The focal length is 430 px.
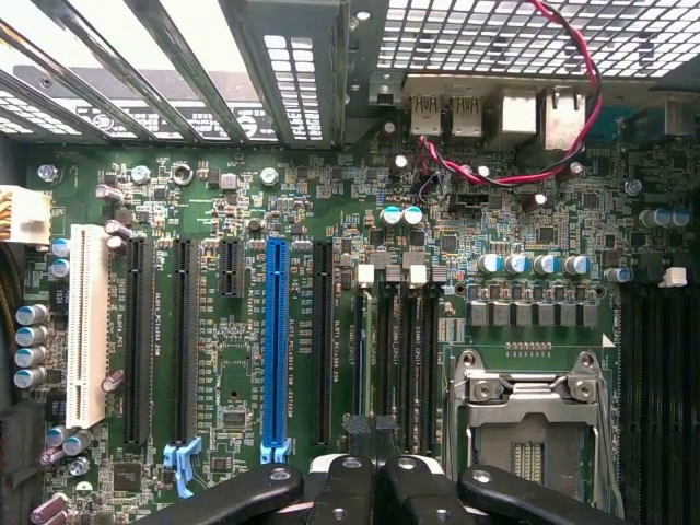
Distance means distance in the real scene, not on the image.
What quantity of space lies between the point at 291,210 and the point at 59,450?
14.7 cm

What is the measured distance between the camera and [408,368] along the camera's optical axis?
0.198m

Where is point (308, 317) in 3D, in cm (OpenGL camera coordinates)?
(-1.8, -2.3, -19.9)

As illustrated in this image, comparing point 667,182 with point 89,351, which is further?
point 667,182

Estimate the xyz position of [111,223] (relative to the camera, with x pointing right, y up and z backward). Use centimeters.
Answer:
(-10.3, 1.9, -18.6)

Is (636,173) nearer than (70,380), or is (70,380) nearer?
(70,380)

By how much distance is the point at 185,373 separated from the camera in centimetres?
19.2

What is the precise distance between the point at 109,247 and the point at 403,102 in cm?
14.3

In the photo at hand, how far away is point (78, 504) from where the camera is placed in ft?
0.636

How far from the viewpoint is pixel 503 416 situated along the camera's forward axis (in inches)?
7.58

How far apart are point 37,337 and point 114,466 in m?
0.068

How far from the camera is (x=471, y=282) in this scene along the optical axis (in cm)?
20.1

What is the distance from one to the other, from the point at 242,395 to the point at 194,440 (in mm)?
28

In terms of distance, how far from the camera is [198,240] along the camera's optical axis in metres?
0.198

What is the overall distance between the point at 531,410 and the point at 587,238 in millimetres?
85

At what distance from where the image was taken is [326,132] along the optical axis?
0.585 feet

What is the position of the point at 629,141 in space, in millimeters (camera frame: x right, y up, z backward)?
(134, 60, -204)

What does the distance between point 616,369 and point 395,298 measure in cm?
11.2

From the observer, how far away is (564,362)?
0.202 metres

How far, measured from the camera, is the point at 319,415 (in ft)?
0.634
